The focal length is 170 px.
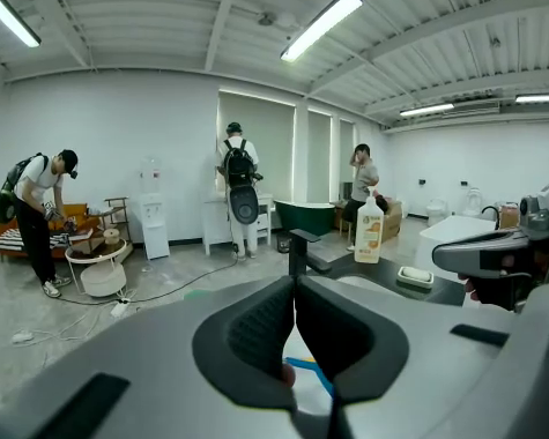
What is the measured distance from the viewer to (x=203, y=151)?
2.652m

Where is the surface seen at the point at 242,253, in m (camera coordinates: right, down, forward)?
(-0.438, 0.465, 2.395)

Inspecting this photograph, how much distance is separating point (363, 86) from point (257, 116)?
2.277 m

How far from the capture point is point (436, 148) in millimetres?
3233

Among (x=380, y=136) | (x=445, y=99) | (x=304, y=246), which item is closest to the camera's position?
(x=304, y=246)

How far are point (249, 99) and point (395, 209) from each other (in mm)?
3483

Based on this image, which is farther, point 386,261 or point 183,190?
point 183,190

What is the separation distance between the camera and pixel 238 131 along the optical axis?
1993mm

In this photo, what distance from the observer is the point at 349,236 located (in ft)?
9.087

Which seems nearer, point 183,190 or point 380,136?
point 183,190

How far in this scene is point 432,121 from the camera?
9.790 ft

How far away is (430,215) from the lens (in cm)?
326.0

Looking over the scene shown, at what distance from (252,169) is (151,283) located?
1.743m

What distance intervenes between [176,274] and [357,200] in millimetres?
2569

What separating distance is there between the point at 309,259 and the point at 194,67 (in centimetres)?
314.6

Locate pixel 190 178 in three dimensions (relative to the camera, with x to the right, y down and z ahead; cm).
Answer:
(-136.8, -62.4, 266.0)

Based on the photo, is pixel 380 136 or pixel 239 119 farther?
pixel 380 136

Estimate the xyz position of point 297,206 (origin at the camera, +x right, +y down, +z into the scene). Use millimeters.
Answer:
(373, -212, 2818)

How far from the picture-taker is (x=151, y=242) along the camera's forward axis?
2.205 m

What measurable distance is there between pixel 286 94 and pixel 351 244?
318.7 cm

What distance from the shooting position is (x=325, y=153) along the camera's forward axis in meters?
3.820

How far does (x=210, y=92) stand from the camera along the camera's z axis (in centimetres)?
243.3

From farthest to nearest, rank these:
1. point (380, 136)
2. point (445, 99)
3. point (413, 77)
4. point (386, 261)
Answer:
point (380, 136) > point (445, 99) > point (413, 77) > point (386, 261)
